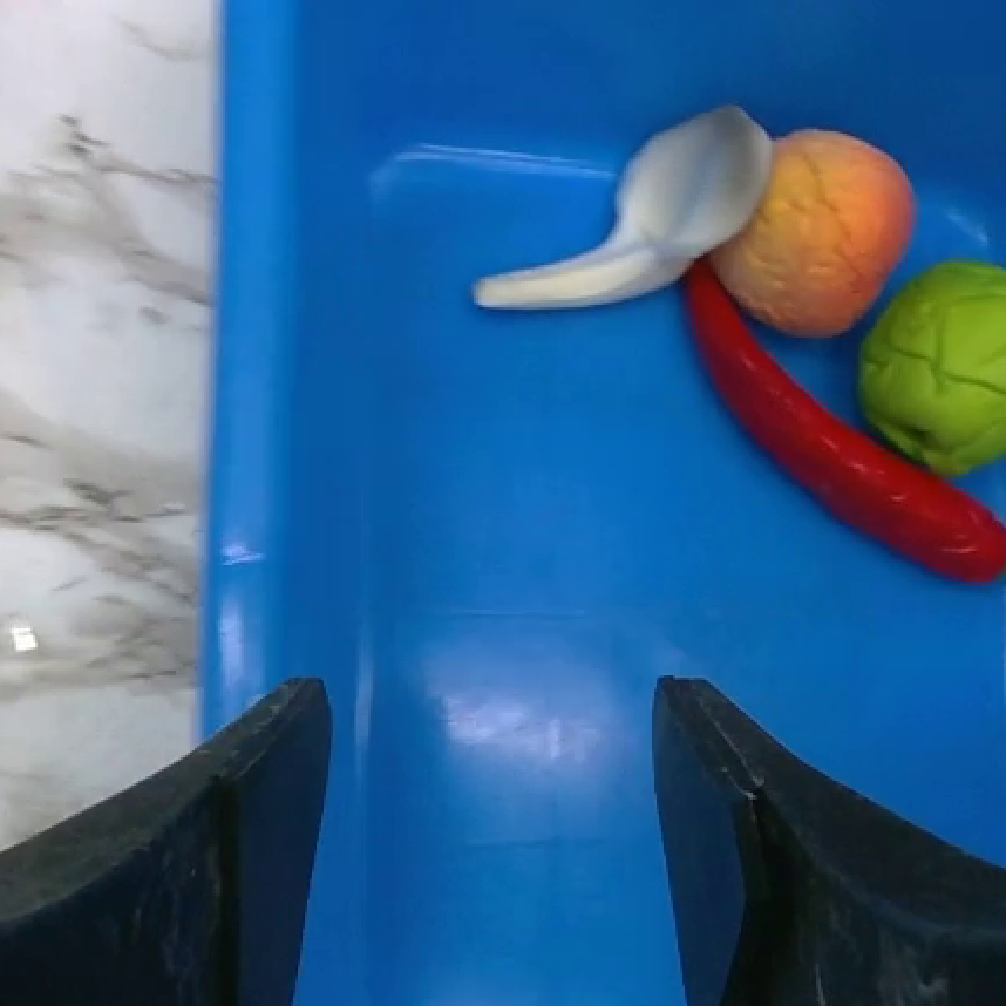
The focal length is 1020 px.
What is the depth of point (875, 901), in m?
0.066
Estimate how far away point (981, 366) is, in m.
0.319
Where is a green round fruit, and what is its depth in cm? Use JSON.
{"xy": [969, 362], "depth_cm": 32.0}
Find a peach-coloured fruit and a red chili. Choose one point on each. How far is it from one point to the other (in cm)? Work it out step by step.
Peach-coloured fruit: at (819, 247), depth ≈ 32.0 cm
Red chili: at (880, 493), depth ≈ 34.3 cm
Difference in the image plane ≈ 8.1 cm
Depth difference = 34.3 − 32.0 = 2.3 cm
Straight-line distance = √(difference in the image plane² + depth difference²) = √(8.1² + 2.3²) = 8.4 cm
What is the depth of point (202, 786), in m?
0.098
